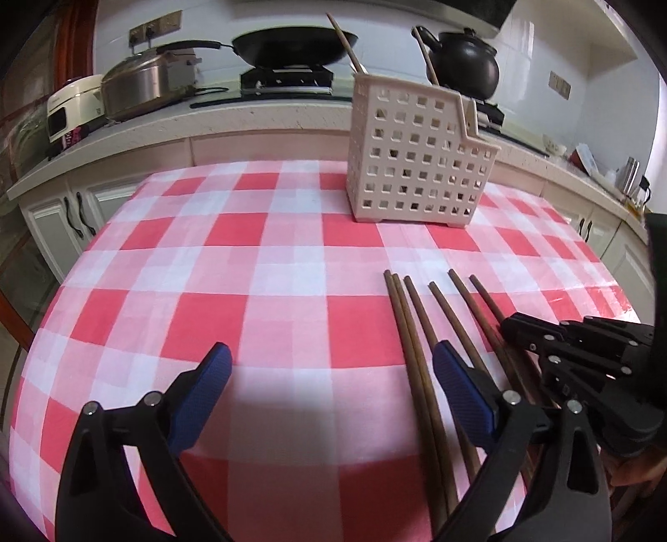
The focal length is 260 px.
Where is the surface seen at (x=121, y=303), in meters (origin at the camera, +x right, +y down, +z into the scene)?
(-0.175, 0.024, 0.160)

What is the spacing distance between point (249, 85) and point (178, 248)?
460 mm

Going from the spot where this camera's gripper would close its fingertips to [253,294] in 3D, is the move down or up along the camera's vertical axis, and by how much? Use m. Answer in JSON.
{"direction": "up", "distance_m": 0.020}

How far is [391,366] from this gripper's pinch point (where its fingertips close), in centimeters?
4.6

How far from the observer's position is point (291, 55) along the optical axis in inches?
15.72

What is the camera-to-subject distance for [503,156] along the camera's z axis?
358 millimetres

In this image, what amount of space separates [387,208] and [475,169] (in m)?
0.103

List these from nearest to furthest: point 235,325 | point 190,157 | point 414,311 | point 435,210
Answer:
1. point 235,325
2. point 414,311
3. point 435,210
4. point 190,157

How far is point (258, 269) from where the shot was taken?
201mm

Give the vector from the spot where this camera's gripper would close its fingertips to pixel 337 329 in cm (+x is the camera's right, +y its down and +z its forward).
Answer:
(0.3, 0.1, 3.5)

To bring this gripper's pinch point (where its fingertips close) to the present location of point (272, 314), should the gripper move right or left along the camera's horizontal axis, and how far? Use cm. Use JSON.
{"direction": "left", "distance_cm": 4.1}

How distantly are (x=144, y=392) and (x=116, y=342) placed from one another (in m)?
0.053

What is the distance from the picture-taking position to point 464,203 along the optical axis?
247mm

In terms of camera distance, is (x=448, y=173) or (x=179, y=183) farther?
(x=179, y=183)

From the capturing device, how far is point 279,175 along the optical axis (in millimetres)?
336

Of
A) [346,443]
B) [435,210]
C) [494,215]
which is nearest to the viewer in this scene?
[346,443]

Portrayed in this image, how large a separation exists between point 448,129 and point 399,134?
0.157ft

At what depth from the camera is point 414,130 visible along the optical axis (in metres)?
0.191

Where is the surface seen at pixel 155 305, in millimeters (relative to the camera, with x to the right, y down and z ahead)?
(-137, 24, 164)

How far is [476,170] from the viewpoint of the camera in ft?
0.713

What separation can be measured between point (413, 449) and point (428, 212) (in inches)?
8.78

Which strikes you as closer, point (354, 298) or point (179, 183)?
point (354, 298)

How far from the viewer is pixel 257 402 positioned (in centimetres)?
12.6

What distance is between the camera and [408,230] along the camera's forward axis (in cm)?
25.6

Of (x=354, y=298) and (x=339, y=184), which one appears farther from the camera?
(x=339, y=184)

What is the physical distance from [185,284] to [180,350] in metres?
0.060

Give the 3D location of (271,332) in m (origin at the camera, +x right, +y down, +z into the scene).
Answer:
(-0.039, 0.037, 0.160)
